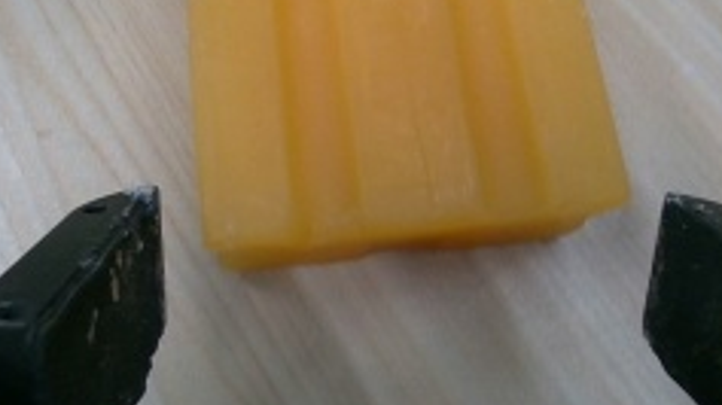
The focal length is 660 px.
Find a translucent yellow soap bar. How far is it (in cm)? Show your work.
Position in the image: (406, 126)
Endpoints: (192, 42), (580, 3)
Apparent size = sqrt((580 - 192)^2 + (42 - 3)^2) = 390 px
True size: about 7.0 cm
Distance = focal length * true size / apparent size = 660 * 7.0 / 390 = 11.8 cm
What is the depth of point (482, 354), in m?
0.133
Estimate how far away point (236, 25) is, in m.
0.115
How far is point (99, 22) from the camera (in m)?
0.147
